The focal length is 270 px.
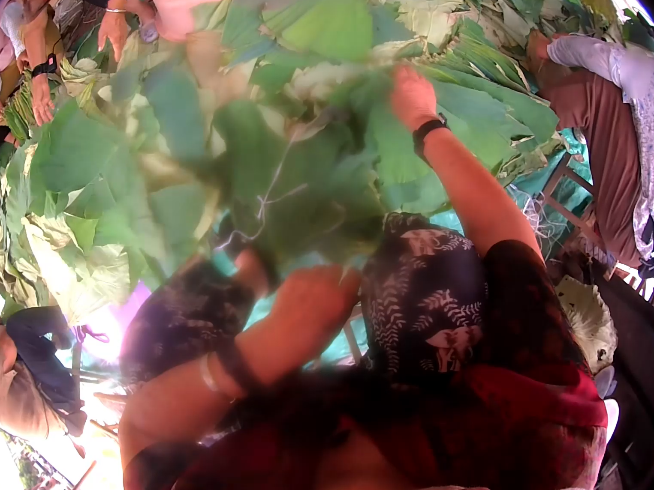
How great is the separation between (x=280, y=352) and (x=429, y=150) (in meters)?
0.346

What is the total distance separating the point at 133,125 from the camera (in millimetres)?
487

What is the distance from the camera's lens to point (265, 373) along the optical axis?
0.226 metres

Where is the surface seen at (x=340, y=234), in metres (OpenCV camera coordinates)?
(0.032, -0.027, 0.646)

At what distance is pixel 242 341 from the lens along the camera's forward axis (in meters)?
0.234

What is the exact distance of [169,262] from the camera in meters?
0.643

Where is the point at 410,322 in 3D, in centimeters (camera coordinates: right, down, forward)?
(7.1, 6.6, 21.1)

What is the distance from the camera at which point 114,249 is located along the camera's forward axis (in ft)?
1.929

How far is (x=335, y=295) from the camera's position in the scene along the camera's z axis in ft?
0.871

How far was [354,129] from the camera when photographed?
0.563m

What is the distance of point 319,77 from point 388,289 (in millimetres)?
567

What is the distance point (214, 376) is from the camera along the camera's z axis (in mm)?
223

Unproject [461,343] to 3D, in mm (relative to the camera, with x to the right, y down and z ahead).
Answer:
(119, 86, 200)

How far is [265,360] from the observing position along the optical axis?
0.223 meters

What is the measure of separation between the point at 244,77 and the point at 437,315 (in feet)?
2.162
